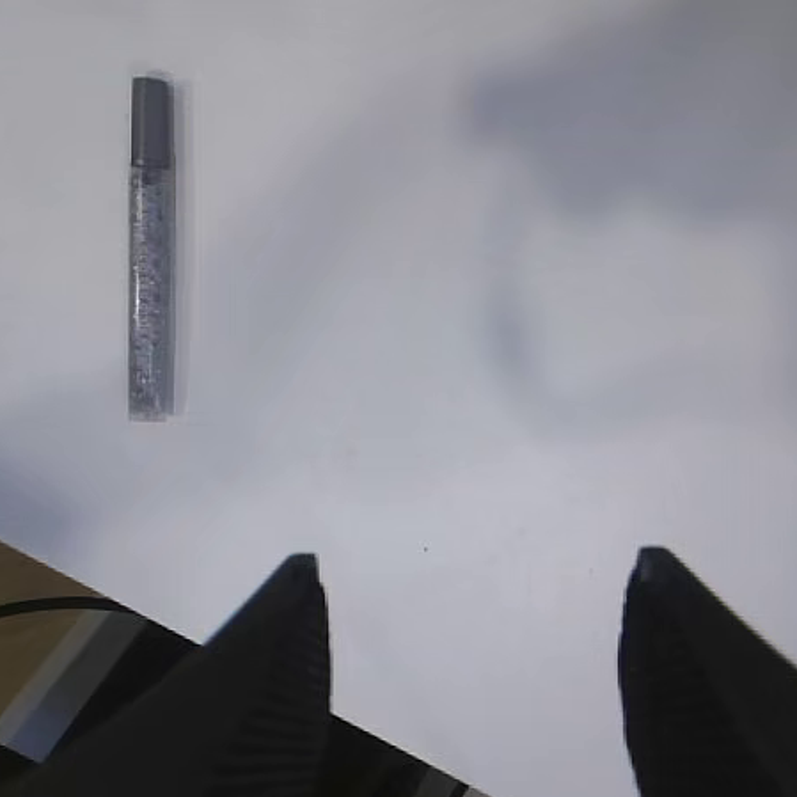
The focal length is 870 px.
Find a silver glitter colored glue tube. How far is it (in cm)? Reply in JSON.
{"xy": [151, 105], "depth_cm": 33.2}
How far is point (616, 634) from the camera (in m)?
0.336
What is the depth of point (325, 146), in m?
0.331
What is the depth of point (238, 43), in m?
0.332
